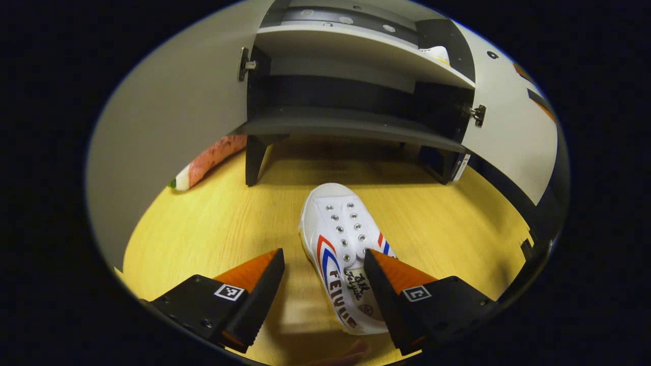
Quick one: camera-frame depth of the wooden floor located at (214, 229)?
Approx. 20 cm

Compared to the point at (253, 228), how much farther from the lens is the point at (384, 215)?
Approx. 4 cm

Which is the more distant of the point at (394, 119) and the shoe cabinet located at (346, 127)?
The point at (394, 119)

